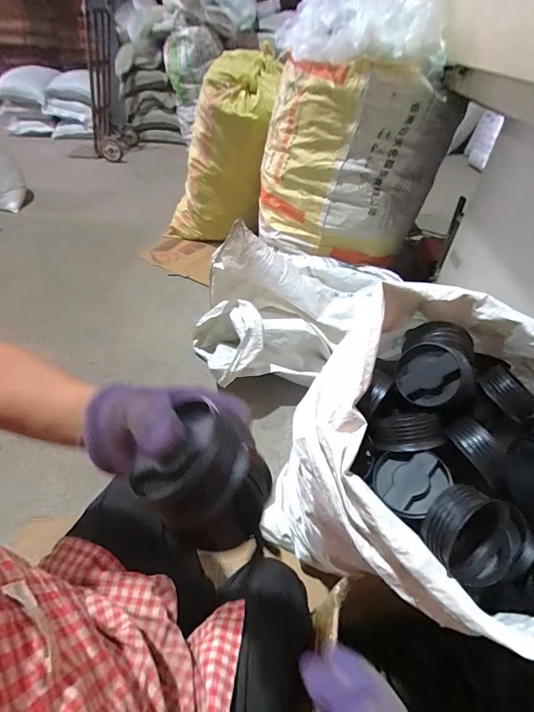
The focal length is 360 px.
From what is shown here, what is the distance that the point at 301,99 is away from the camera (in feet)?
3.386

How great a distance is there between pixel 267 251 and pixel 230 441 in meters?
0.856

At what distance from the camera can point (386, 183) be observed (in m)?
1.074

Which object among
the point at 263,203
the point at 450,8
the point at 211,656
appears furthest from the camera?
the point at 263,203

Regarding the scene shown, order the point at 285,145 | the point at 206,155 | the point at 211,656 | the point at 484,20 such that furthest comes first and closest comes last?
1. the point at 206,155
2. the point at 285,145
3. the point at 484,20
4. the point at 211,656

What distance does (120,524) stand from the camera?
1.694 ft

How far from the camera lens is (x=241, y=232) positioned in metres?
0.970

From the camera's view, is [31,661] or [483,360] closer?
[31,661]

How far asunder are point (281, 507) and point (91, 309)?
1230mm

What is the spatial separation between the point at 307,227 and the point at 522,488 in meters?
1.018

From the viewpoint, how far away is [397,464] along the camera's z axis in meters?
0.371

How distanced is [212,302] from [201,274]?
41.7cm

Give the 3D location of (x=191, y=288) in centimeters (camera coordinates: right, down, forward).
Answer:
(-33.6, -29.8, 157.3)

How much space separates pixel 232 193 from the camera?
1.608 m

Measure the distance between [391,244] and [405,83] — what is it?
48.8 cm

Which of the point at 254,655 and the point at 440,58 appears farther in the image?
the point at 440,58

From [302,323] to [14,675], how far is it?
96.5 centimetres

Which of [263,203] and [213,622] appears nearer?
[213,622]

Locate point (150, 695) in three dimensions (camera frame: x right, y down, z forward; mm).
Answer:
(-107, 311, 338)

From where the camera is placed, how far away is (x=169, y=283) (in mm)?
1610

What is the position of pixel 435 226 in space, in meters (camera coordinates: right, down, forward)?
(0.982, -0.759, 2.108)

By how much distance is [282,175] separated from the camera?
1176 millimetres

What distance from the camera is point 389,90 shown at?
91.6 cm
